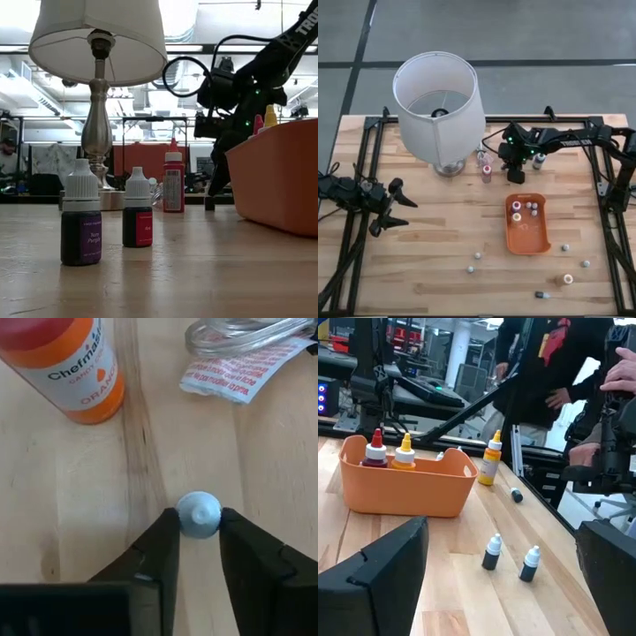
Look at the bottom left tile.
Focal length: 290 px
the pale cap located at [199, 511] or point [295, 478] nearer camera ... the pale cap located at [199, 511]
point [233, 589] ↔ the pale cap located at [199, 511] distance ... 2.8 cm
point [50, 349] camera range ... 8.0 cm
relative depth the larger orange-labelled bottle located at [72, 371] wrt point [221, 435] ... -4.6 cm
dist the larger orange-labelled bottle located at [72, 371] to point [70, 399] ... 1.9 cm
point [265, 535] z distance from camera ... 8.2 cm
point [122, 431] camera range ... 14.2 cm
